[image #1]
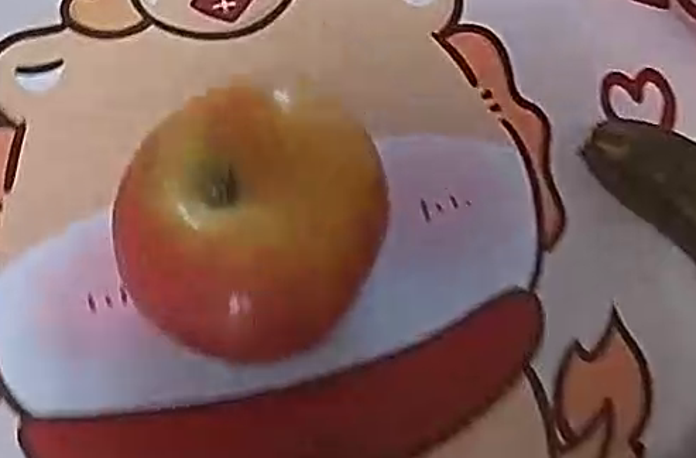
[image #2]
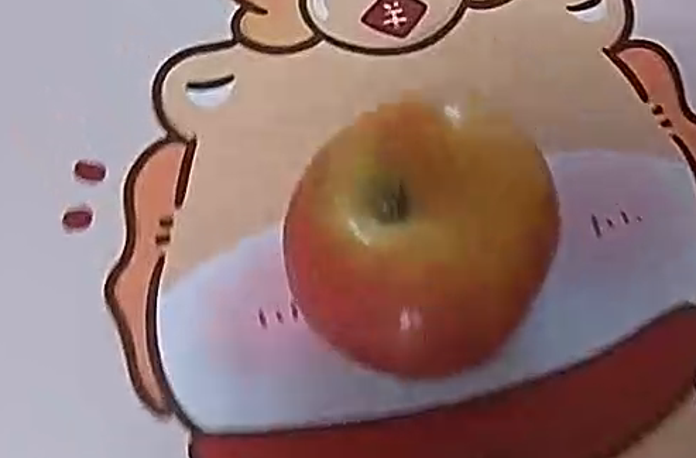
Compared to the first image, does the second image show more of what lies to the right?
no
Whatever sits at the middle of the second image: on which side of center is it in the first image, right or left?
left
